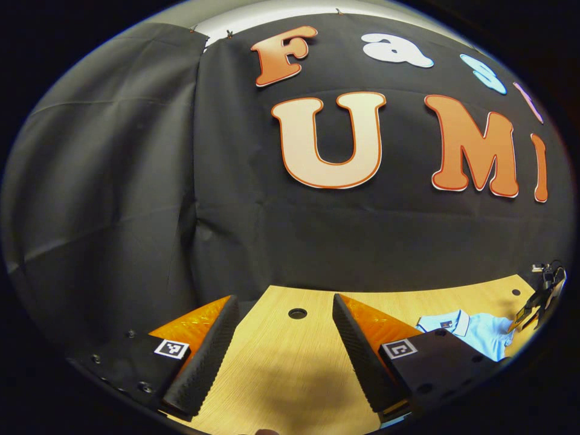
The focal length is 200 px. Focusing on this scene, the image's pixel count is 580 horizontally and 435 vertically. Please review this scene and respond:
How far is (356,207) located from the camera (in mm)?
531

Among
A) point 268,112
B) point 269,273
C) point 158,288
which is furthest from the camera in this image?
point 269,273

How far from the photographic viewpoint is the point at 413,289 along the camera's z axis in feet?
1.771

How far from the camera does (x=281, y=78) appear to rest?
19.89 inches

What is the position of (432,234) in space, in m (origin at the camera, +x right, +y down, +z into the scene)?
(0.425, 0.053, 0.462)

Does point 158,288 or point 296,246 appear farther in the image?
point 296,246

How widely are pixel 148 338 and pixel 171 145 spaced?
0.617 m

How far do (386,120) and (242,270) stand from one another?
718mm

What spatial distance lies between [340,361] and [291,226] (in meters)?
0.476

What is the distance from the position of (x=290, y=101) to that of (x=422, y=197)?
0.514m

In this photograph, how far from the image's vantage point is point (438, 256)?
472 millimetres

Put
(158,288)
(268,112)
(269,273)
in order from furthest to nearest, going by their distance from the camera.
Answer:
(269,273) > (268,112) > (158,288)

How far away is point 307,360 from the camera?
32.5 cm

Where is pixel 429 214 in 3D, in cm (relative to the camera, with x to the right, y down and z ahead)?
(39.9, -1.4, 44.8)

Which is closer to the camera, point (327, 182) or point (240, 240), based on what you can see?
point (327, 182)

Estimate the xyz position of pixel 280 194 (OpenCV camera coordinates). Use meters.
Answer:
(-0.030, -0.085, 0.617)

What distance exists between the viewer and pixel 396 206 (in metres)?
0.482

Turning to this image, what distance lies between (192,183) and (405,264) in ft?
2.471

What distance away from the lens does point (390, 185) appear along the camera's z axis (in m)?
0.471

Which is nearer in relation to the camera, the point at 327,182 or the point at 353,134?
the point at 353,134

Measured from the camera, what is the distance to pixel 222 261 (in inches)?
25.08

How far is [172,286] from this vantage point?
0.475m

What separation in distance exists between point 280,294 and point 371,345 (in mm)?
624
